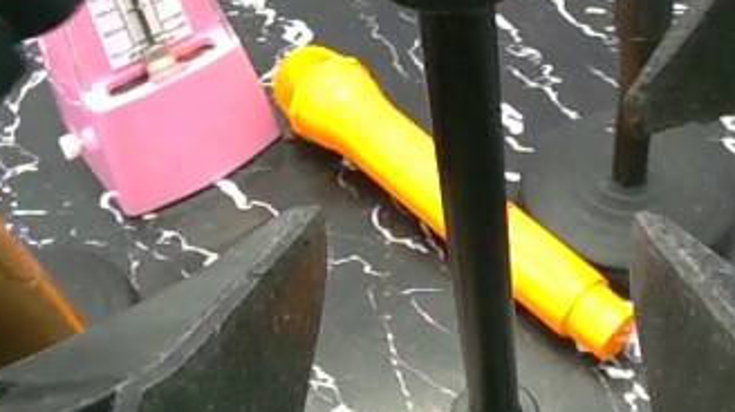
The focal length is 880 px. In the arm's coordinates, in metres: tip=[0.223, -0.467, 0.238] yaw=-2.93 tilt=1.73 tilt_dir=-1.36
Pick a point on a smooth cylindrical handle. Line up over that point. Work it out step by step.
Smooth cylindrical handle: pixel (337, 108)
Where the gripper would land: (480, 387)
Gap right in the image ≈ -0.078 m
Gap up in the image ≈ 0.243 m
Image right, in the arm's axes = (cos(yaw), sin(yaw)) = (cos(-2.93), sin(-2.93)) = (-0.978, -0.210)
Image up, in the arm's axes = (-sin(yaw), cos(yaw)) = (0.210, -0.978)
Move = gap right × image right + gap up × image up = -0.078 × (-0.978, -0.210) + 0.243 × (0.210, -0.978) = (0.127, -0.221) m
Target = tip + move = (0.223, -0.467) + (0.127, -0.221) = (0.350, -0.688) m
Length of the move = √(0.127² + (-0.221)²) = 0.255 m
Already lined up (within 0.02 m)? 0.255 ≥ 0.02, so no
